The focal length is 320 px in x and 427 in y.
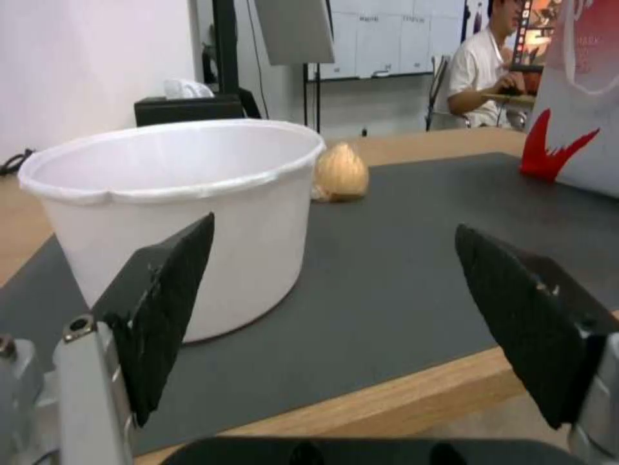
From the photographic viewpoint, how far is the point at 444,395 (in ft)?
0.65

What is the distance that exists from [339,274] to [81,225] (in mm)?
200

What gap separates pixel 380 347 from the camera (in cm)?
22.2

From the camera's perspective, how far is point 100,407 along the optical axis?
6.1 centimetres

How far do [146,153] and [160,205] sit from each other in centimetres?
19.5

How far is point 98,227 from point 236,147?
0.20m

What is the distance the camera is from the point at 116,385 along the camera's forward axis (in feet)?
0.24

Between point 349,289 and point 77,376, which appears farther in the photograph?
point 349,289

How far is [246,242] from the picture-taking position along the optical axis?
0.709ft

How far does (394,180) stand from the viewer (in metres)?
0.51

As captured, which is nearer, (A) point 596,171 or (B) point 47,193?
(B) point 47,193

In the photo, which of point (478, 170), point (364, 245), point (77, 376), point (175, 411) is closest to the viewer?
point (77, 376)

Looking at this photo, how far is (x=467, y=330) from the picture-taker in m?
0.23

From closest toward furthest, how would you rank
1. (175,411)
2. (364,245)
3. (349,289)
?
(175,411)
(349,289)
(364,245)

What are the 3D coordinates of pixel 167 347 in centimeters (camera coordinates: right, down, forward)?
(-4.3, 2.6, 9.5)

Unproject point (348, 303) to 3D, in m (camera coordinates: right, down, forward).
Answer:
(0.033, 0.043, 0.261)

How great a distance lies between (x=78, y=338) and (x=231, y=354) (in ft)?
0.50

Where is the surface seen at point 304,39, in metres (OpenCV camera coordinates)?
(-0.030, -0.831, 1.784)

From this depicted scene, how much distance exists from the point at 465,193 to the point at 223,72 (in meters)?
0.68

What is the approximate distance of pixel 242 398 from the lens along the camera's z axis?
19.2cm

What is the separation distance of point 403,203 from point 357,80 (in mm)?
2918

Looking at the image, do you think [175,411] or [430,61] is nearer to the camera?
[175,411]

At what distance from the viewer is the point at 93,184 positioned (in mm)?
292
